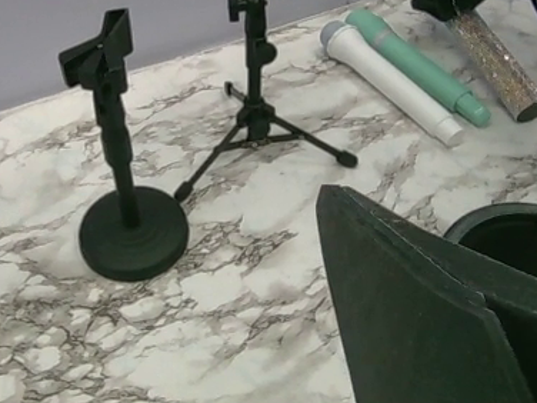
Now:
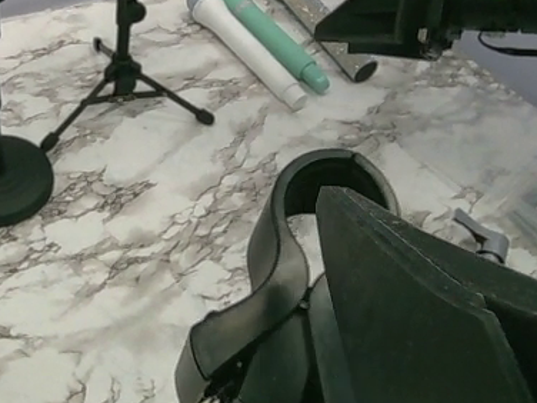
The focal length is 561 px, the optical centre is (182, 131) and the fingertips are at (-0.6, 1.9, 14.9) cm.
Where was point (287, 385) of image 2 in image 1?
out of view
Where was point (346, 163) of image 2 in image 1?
[534, 220]
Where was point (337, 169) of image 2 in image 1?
[522, 226]
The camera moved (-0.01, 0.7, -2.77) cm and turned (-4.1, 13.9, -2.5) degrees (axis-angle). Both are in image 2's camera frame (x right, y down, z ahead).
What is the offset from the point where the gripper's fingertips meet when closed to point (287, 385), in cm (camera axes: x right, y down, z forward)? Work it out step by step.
Same point in image 1: out of view, so can't triangulate
Estimated depth ≈ 16.2 cm
Right of the camera = (x − centre x) × depth ÷ focal length = (287 − 182) × 16.2 ÷ 561 = 3.0 cm
Down from the camera = (y − centre y) × depth ÷ focal length = (385 − 131) × 16.2 ÷ 561 = 7.3 cm
Offset = (right, down, depth) − fingertips = (3.0, 7.3, 16.2) − (-0.6, 1.9, 14.9) = (3.6, 5.4, 1.3) cm
Between the fingers? no
